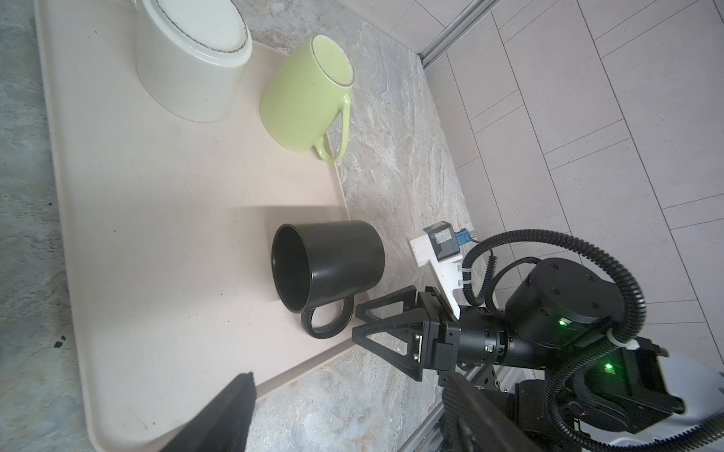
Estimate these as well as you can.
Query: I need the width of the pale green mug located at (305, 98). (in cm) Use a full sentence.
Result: The real-world width of the pale green mug located at (305, 98) is close to 9.3 cm.
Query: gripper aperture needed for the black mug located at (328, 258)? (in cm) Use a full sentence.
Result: The true width of the black mug located at (328, 258) is 11.6 cm.
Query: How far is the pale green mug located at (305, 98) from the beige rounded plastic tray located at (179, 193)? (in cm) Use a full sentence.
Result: The 3D distance between the pale green mug located at (305, 98) and the beige rounded plastic tray located at (179, 193) comes to 15.6 cm.
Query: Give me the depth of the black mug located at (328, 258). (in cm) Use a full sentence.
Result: In camera coordinates, the black mug located at (328, 258) has a depth of 23.4 cm.
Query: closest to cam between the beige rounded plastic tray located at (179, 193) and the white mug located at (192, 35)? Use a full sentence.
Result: Out of the beige rounded plastic tray located at (179, 193) and the white mug located at (192, 35), closest to the camera is the white mug.
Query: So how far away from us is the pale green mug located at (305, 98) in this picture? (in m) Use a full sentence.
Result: The camera sees the pale green mug located at (305, 98) at a depth of 0.272 m.
